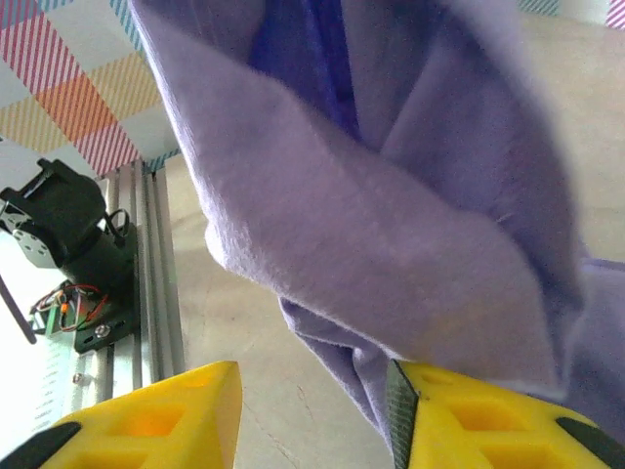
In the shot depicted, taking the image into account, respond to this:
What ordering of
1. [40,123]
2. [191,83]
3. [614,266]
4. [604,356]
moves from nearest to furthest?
[191,83] → [604,356] → [614,266] → [40,123]

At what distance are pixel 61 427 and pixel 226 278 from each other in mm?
355

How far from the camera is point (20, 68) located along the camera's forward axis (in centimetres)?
56.2

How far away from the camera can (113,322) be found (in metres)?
0.406

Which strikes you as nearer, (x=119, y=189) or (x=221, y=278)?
(x=221, y=278)

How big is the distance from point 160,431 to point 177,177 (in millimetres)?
582

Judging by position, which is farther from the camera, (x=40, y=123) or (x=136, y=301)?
(x=40, y=123)

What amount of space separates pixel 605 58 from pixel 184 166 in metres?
0.625

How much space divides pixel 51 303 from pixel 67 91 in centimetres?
37.3

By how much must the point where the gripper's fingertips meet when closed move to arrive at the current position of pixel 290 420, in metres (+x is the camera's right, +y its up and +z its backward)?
(-0.015, -0.104, -0.194)

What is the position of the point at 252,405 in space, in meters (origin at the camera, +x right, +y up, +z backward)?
(-0.044, -0.135, -0.303)

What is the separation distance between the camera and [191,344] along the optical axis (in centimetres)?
36.4

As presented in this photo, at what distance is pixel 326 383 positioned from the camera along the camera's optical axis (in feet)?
0.982

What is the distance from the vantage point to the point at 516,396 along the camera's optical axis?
7.1 cm

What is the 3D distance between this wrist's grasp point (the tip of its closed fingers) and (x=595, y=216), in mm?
359

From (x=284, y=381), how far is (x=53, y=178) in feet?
0.958

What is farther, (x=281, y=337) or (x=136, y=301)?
(x=136, y=301)

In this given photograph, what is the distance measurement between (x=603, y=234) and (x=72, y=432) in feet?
1.285

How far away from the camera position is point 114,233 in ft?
1.504

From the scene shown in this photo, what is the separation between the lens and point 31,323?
0.442 metres

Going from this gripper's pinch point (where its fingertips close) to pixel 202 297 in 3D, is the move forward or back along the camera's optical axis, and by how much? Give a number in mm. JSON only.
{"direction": "forward", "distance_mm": 311}

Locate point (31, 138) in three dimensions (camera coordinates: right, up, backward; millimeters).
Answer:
(-450, 159, -619)

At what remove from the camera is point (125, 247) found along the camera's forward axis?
483 millimetres

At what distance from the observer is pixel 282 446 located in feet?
0.903

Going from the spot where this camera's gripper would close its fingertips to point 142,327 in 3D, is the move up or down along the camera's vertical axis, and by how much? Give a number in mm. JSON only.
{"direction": "down", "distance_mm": 60}

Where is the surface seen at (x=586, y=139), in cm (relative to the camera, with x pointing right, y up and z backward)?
(30.1, 10.5, -41.1)

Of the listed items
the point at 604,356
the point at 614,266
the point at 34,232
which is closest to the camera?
the point at 604,356
